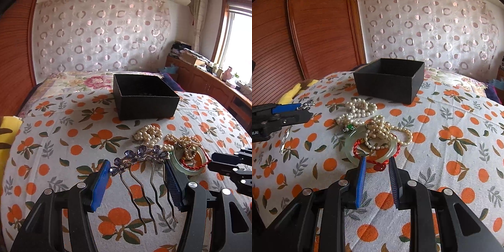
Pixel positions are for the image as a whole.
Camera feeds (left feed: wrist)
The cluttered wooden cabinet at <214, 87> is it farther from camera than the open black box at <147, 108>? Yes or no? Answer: Yes
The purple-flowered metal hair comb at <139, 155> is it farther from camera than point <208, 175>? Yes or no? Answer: No
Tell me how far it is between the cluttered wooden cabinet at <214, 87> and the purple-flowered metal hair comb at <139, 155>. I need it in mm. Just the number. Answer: 1557
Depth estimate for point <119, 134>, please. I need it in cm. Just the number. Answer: 21.7
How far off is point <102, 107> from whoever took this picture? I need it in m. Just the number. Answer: 0.276
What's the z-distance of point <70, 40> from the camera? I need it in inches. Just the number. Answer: 55.4
